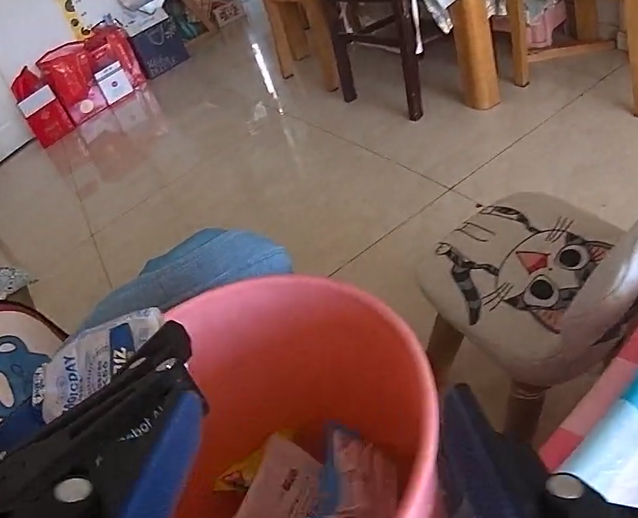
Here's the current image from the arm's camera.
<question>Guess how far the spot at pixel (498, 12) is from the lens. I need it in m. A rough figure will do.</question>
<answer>Depth: 1.23 m.</answer>
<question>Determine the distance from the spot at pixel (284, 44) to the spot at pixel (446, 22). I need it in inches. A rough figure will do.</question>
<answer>About 36 in, straight-line.</answer>
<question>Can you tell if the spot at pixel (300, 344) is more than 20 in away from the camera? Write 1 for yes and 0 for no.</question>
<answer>0</answer>
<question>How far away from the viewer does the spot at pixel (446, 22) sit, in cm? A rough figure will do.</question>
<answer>Roughly 118 cm from the viewpoint.</answer>
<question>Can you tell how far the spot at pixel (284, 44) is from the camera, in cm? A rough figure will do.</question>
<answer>Around 190 cm.</answer>
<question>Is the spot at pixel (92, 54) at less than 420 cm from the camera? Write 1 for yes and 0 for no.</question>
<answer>1</answer>
